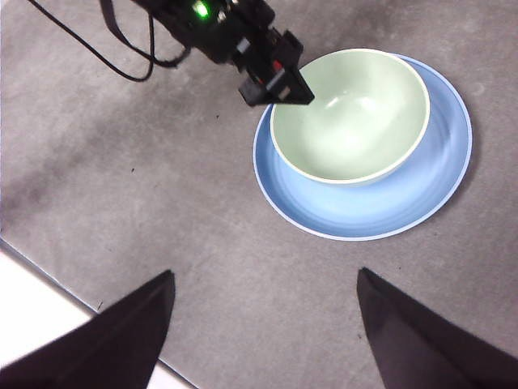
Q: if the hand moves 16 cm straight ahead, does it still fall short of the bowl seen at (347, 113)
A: yes
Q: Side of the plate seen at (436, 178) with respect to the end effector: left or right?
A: right
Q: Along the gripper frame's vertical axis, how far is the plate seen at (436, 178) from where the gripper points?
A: down: 1.4 in
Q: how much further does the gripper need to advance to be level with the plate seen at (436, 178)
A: 8.2 in
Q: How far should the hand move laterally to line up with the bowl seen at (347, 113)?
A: right: 3.4 in
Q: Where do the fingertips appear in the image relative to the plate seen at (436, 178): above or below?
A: below
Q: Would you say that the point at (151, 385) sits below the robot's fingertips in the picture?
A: yes
